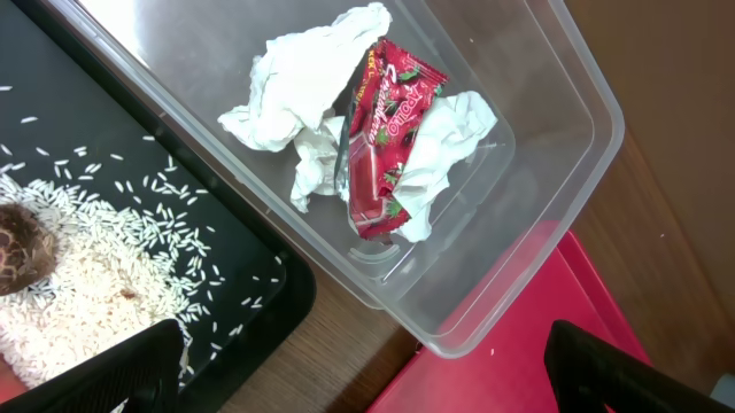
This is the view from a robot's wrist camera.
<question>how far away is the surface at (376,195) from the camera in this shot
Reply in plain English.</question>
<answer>The distance between the lens and the surface at (376,195) is 22.4 cm.</answer>
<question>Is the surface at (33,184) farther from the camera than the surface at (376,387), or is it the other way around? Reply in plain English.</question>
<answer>Between the surface at (376,387) and the surface at (33,184), the one that lies farther from the camera is the surface at (376,387).</answer>
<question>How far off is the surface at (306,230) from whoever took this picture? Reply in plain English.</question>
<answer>The surface at (306,230) has a depth from the camera of 17.3 cm.</answer>
